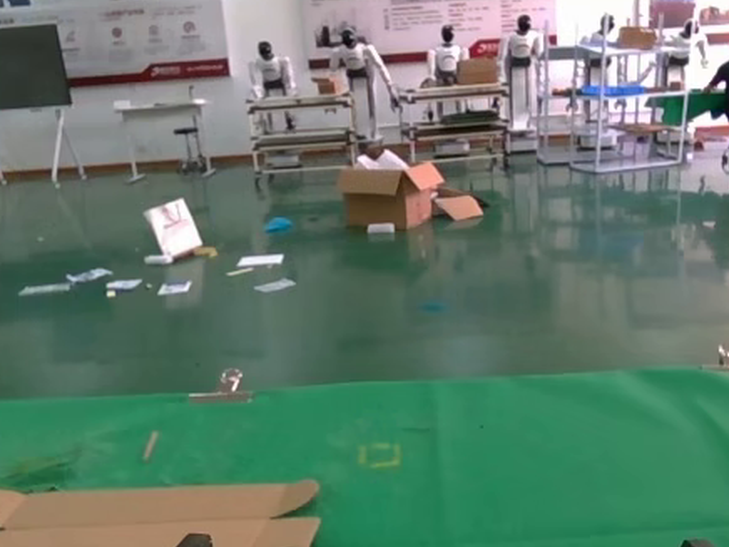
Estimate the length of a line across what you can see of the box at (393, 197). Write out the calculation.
Real size ≈ 56.0 cm
Edges: (346, 200), (431, 195)
Apparent size = sqrt((431 - 346)^2 + (200 - 195)^2) = 85 px
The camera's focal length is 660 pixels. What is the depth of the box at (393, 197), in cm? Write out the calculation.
Distance = focal length * real size / apparent size = 660 * 56.0 / 85 = 434.8 cm
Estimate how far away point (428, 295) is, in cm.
342.5
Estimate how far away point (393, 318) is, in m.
3.146
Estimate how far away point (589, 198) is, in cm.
532.6
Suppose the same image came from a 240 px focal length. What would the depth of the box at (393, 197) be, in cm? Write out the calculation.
Distance = focal length * real size / apparent size = 240 * 56.0 / 85 = 158.1 cm
